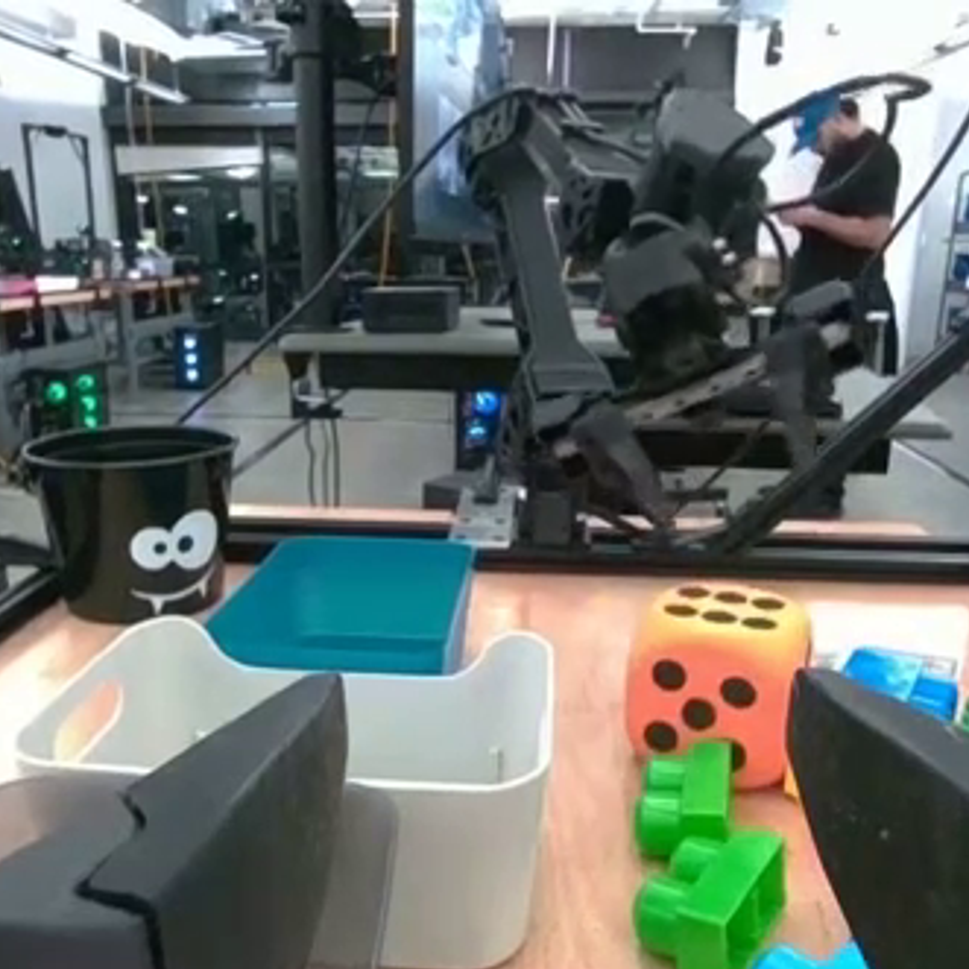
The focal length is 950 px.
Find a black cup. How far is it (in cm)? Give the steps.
Location: (130, 481)
Opposite edges: (48, 525), (226, 525)
Apparent span = 226 - 48 = 178 px
Real span ~ 10.4 cm
Depth = focal length * real span / apparent span = 950 * 10.4 / 178 = 55.5 cm
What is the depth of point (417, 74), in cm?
102.8
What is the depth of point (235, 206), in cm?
445.5
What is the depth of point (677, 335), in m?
0.521
